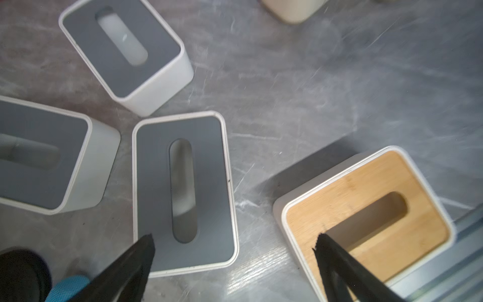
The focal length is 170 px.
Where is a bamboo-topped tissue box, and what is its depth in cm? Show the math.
Position in the image: (371, 202)
Opposite edges: (299, 261), (430, 188)
Size in the image = √((430 − 299)² + (261 − 188)²) = 150 px
Real size ≈ 17.9 cm
Distance = focal length × real size / size in the image = 170 × 17.9 / 150 = 20.3 cm
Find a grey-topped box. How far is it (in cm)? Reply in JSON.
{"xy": [59, 148], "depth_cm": 21.9}
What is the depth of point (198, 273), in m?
0.245
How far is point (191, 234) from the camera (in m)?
0.206
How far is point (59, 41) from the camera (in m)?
0.318
